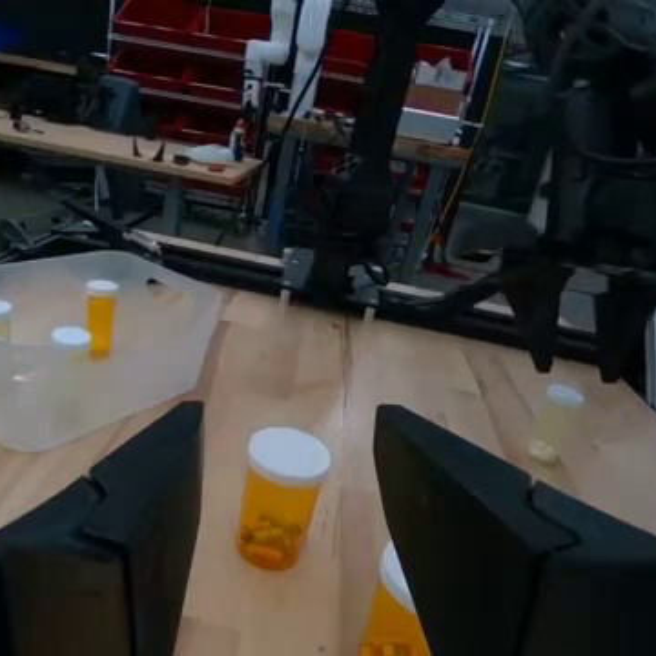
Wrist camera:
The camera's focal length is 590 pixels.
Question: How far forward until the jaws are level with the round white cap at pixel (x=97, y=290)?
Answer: about 38.9 cm

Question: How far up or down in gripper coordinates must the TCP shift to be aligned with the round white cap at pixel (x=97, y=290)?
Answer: down: 8.2 cm

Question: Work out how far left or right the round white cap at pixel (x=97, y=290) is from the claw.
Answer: left: 13.8 cm

